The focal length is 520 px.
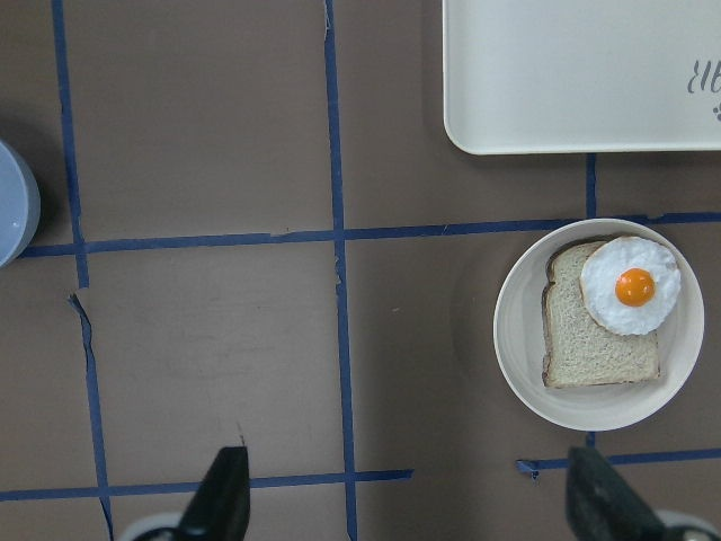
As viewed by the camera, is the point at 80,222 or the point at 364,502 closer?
the point at 80,222

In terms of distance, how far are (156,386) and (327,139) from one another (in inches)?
11.23

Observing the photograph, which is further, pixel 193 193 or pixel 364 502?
pixel 364 502

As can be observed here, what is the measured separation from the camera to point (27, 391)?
49.6 cm

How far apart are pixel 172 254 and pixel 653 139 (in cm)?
46.4

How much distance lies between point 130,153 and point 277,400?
0.268 meters

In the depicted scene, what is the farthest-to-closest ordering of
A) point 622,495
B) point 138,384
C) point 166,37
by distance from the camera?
point 138,384
point 166,37
point 622,495

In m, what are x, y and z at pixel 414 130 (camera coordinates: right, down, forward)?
(0.047, -0.132, 0.484)

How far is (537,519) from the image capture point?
1.730 ft

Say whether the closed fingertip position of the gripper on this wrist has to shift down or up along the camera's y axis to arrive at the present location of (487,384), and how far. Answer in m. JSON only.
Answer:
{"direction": "down", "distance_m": 0.052}

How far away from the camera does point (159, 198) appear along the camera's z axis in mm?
483

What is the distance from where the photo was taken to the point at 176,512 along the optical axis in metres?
0.514

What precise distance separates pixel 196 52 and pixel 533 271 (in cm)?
36.8

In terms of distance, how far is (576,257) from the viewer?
0.482 metres

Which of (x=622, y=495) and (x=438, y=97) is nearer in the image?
(x=622, y=495)

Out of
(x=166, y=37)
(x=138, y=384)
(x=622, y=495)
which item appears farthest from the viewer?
(x=138, y=384)

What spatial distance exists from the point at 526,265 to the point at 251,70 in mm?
308

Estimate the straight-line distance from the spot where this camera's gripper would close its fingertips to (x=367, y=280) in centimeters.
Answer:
34.1

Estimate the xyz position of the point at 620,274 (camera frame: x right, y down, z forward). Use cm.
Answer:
(23.3, 0.2, 47.5)

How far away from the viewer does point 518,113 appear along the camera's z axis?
1.586 ft

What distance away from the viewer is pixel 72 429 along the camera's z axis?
0.502 m

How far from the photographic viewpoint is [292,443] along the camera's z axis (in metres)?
0.511

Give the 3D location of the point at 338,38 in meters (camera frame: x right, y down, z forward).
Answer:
(-0.023, -0.212, 0.474)

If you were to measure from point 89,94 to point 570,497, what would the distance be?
0.500 metres

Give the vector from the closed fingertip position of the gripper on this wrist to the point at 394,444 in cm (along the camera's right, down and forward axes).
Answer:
(1.8, 11.2, 35.4)

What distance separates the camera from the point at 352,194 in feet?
1.602

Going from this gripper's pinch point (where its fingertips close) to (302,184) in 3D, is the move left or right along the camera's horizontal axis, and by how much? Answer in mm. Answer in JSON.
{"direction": "left", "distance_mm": 69}
